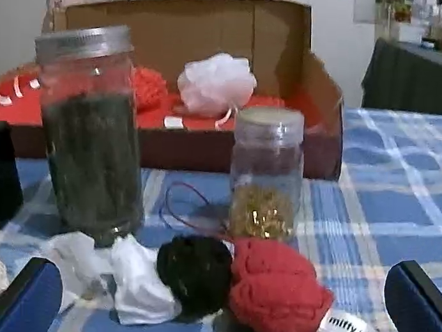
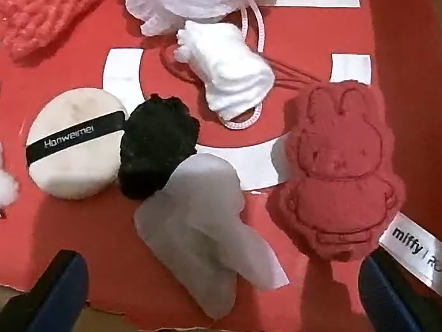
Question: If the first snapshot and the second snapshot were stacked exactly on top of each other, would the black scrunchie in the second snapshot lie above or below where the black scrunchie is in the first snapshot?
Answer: Above

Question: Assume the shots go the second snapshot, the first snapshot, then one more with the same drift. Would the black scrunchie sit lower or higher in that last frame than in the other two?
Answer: Lower

